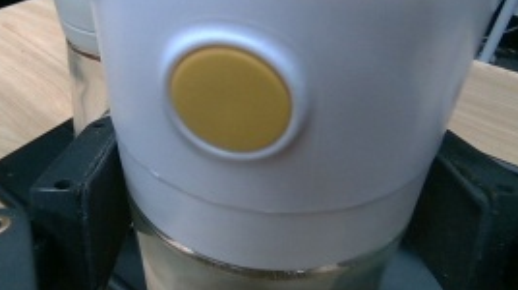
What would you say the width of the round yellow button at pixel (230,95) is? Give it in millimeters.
12

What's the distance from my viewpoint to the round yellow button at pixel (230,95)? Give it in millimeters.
40

